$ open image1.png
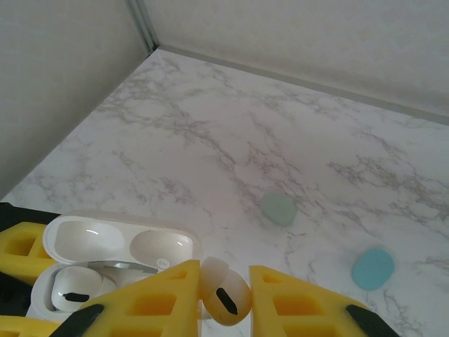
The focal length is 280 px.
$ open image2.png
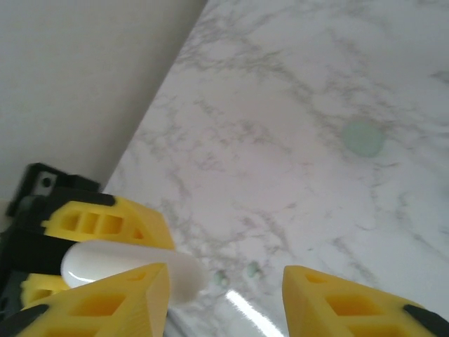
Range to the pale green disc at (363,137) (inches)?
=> It's 16.0 in away.
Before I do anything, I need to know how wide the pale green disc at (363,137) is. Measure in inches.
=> Something like 2.5 in.
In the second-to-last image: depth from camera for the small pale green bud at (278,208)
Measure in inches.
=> Roughly 17.8 in from the viewpoint.
